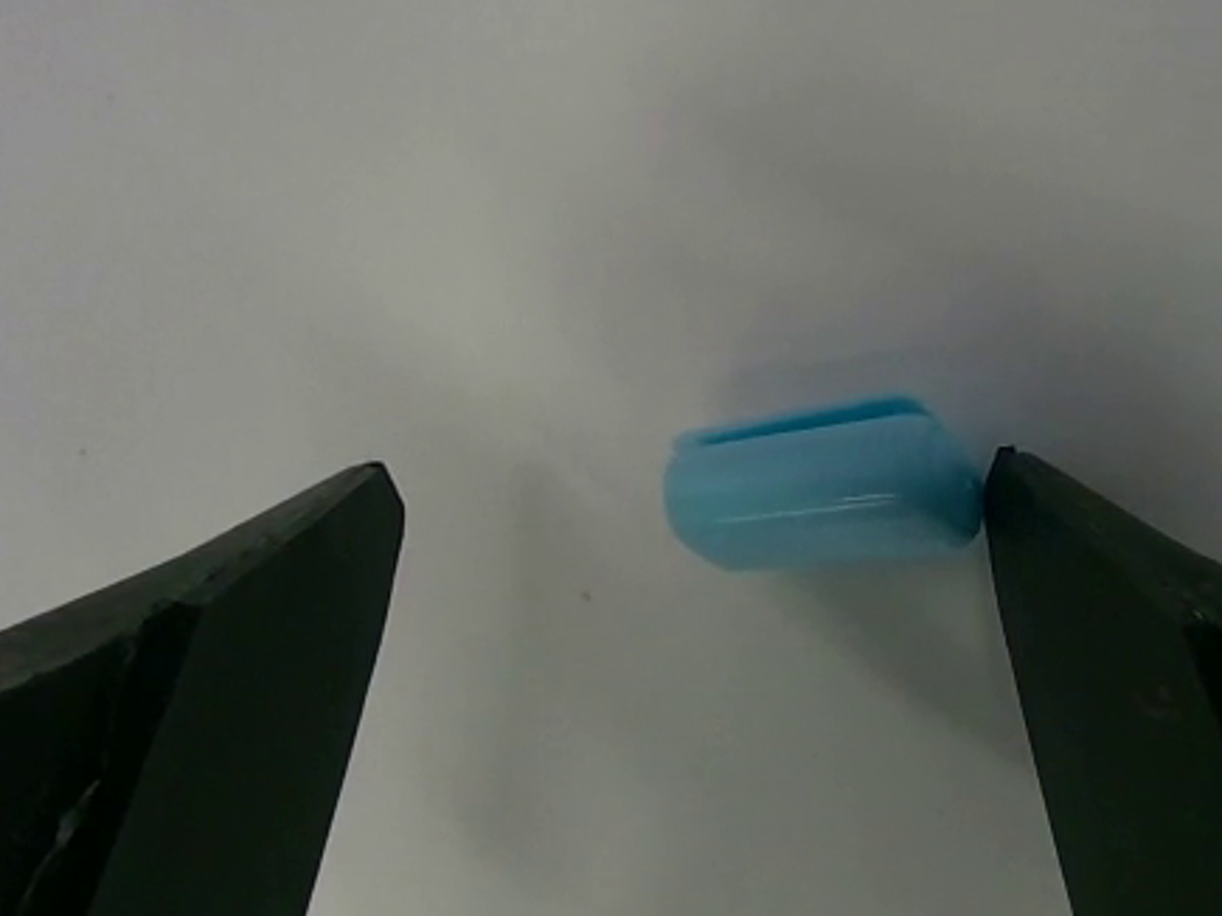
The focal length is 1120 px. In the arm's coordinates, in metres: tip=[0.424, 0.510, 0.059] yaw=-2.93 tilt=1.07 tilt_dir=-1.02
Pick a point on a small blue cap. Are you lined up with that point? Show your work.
Small blue cap: pixel (858, 479)
Where the gripper would land if it went straight down: (713, 482)
Error right in the picture ≈ 0.022 m
Error up in the picture ≈ 0.000 m
Picture right, in the arm's axes = (cos(yaw), sin(yaw)) = (cos(-2.93), sin(-2.93)) = (-0.978, -0.210)
Picture up, in the arm's axes = (-sin(yaw), cos(yaw)) = (0.210, -0.978)
Move = error right × picture right + error up × picture up = 0.022 × (-0.978, -0.210) + 0.000 × (0.210, -0.978) = (-0.022, -0.005) m
New position = tip + move = (0.424, 0.510) + (-0.022, -0.005) = (0.402, 0.505) m
Length of the move = √((-0.022)² + (-0.005)²) = 0.023 m
Lined up (within 0.02 m)? 0.023 ≥ 0.02, so no
